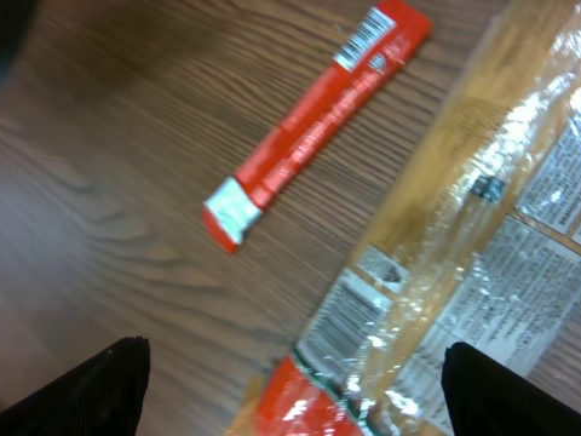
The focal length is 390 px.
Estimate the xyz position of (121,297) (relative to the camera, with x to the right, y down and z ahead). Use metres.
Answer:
(-0.111, 0.052, 0.259)

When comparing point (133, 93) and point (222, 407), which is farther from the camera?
point (133, 93)

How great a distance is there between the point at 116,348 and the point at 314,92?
15.8cm

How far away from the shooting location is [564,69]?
13.4 centimetres

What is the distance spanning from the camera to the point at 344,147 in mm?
203

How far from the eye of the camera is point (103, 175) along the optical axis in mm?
276

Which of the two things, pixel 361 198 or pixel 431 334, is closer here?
pixel 431 334

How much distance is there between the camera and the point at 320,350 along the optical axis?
172 mm

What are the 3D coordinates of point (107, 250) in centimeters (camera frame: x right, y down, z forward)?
(-12.5, 2.2, 26.8)

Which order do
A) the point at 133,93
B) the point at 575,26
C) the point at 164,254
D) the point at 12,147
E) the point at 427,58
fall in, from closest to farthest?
the point at 575,26 → the point at 427,58 → the point at 164,254 → the point at 133,93 → the point at 12,147

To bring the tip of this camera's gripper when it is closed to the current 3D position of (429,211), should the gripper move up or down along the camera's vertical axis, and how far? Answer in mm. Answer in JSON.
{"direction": "up", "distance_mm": 37}

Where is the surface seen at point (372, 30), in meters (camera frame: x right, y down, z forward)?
(0.041, -0.093, 0.193)

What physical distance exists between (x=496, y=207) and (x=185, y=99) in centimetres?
19.3

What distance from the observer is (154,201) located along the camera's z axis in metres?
0.254

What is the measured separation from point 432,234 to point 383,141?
6.3 cm

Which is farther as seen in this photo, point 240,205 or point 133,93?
point 133,93

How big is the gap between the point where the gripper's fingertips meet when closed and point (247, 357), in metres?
0.131

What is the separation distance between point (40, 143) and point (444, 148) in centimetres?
30.3

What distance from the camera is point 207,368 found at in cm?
22.7

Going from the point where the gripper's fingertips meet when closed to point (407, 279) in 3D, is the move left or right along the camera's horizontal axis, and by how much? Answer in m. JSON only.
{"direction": "right", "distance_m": 0.045}

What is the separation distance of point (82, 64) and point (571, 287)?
13.10 inches

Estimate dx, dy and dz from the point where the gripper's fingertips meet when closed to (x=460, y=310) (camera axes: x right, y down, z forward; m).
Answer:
(0.062, 0.000, 0.049)

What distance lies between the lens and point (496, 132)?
0.472 ft

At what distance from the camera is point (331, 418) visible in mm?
163

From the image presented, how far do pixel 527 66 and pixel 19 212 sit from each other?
35.2 cm

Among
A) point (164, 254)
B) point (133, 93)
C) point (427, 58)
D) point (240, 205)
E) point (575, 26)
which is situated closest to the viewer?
point (575, 26)

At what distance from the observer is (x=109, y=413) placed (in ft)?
0.263
